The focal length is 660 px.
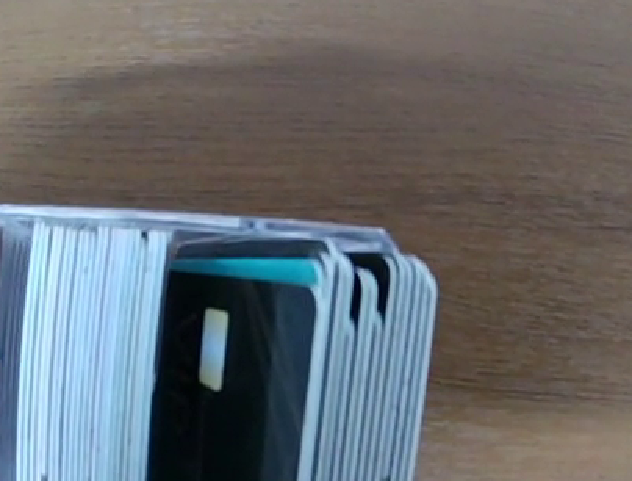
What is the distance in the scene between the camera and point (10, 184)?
0.526 feet

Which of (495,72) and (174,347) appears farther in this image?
(495,72)

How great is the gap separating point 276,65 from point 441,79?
4.0 centimetres

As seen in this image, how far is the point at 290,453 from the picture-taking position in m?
0.076

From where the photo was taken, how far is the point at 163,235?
91 millimetres

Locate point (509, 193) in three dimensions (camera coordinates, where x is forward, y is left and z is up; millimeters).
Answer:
(152, -45, 12)

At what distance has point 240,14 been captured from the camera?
0.160 m

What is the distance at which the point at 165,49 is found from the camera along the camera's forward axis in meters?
0.160

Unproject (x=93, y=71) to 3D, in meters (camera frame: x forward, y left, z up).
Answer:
(0.161, 0.058, 0.045)

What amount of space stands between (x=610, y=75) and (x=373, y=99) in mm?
62

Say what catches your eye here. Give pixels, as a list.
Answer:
- clear rack (66, 218)

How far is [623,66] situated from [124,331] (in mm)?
136

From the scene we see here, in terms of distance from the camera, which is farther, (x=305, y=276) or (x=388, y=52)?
(x=388, y=52)

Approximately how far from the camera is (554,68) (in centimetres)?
15.4

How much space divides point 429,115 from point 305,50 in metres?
0.034

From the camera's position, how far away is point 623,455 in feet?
0.476

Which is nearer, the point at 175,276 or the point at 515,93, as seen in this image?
the point at 175,276

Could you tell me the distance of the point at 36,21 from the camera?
0.164 meters
